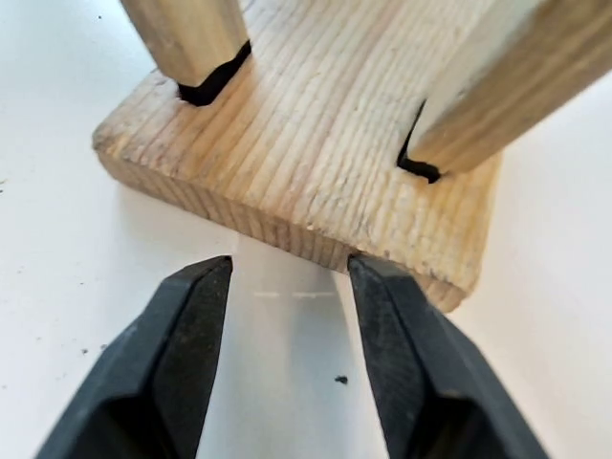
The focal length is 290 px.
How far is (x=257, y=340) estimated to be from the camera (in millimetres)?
105

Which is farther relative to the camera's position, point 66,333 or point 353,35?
point 353,35

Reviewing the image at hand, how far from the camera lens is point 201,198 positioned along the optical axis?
0.110 metres

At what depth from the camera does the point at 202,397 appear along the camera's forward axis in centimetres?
7.3

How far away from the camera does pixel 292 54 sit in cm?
13.0

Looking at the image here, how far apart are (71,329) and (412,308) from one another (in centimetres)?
11.4

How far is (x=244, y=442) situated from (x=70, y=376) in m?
0.062

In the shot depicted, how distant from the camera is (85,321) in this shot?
0.340ft

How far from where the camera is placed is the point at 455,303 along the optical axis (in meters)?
0.099

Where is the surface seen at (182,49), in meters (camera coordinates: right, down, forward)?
(-0.039, -0.066, 0.097)

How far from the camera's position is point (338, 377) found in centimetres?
10.0

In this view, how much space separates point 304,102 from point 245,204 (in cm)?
5.2

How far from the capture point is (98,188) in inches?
4.88

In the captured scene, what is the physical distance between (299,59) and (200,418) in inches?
5.51

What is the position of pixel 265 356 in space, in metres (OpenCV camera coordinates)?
(-0.012, 0.039, 0.103)

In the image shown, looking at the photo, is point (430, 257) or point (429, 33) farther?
point (429, 33)

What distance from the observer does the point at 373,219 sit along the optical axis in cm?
9.9

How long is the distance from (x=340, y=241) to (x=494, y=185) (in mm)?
62

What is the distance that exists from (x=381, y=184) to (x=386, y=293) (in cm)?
5.0

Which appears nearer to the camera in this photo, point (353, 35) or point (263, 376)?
point (263, 376)

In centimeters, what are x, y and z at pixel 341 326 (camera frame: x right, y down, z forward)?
(1.5, 3.0, 10.7)
